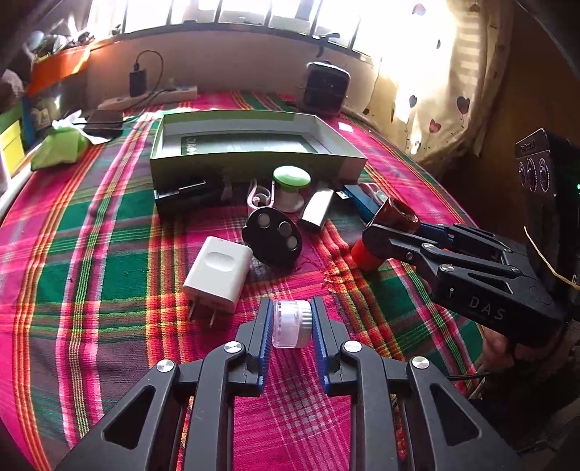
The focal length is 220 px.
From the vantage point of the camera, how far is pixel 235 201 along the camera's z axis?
19.7 centimetres

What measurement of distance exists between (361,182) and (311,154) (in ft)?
0.314

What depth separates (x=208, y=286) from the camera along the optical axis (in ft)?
0.385

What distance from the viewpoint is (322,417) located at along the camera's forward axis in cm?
9.7

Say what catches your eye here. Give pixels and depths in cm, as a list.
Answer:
- jar (396, 217): 13.7 cm
- black three-button disc (274, 239): 15.3 cm
- open green box (254, 164): 20.1 cm
- small white round cap (291, 323): 10.9 cm
- green-topped stand (291, 182): 18.4 cm
- dark block (185, 197): 16.3 cm

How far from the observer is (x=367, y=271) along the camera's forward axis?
0.579ft

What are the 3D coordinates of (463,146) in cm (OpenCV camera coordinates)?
(74.8, -42.9, 67.1)

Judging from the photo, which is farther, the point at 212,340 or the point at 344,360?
the point at 212,340

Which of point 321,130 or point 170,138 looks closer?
point 170,138

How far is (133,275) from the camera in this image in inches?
5.00

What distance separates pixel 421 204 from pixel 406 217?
19.0 centimetres

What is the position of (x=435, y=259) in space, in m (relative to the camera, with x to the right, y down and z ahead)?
(0.080, 0.008, 0.104)

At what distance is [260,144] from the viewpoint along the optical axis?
281 millimetres

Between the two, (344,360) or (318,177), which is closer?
(344,360)

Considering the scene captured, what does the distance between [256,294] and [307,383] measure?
0.213 ft

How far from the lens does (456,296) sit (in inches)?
3.14

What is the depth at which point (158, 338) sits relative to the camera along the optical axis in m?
0.106

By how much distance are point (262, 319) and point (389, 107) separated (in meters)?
0.786
